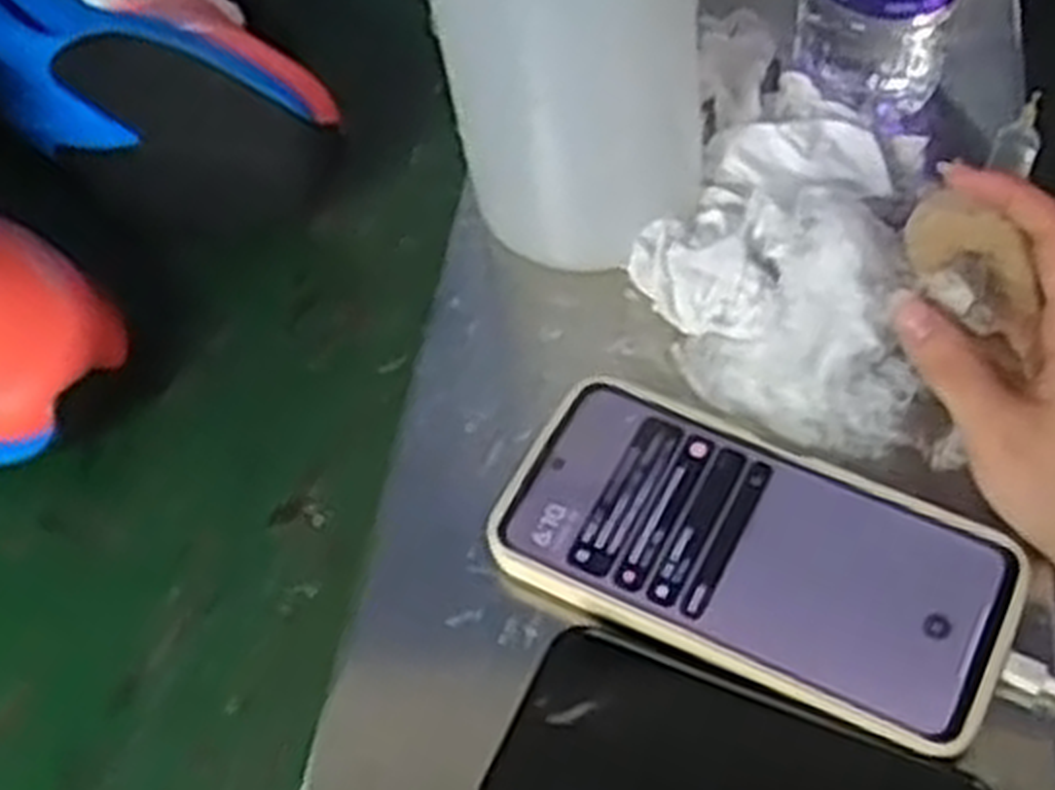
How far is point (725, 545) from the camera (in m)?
0.471
